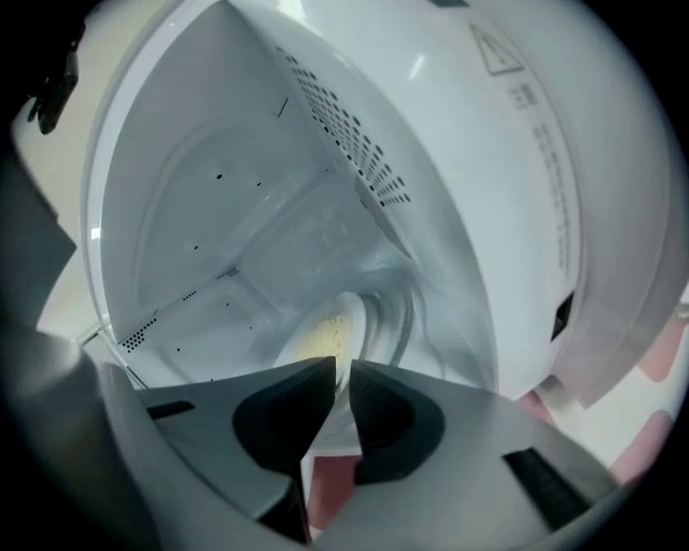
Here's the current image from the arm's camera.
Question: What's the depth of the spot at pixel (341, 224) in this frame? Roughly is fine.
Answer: 10 inches

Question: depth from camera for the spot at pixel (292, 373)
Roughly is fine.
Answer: 3 inches

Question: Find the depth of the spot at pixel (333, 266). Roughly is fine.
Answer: 12 inches

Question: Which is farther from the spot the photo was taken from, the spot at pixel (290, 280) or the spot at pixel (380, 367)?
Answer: the spot at pixel (290, 280)

